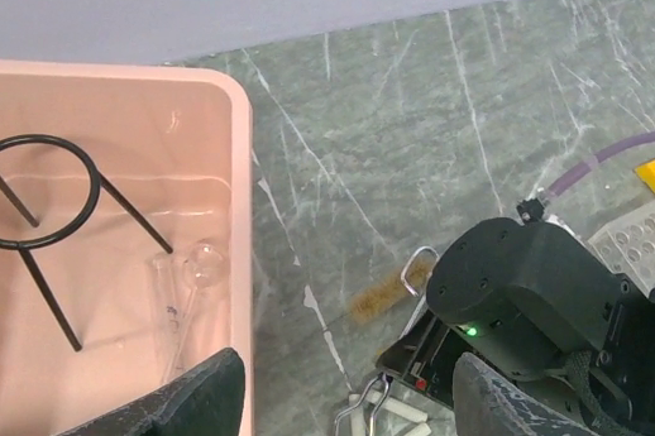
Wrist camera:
**Question:** What is the depth gap between the gripper fingertips and the small brush near (373, 301), along the approach direction only?
**Answer:** 21.9 centimetres

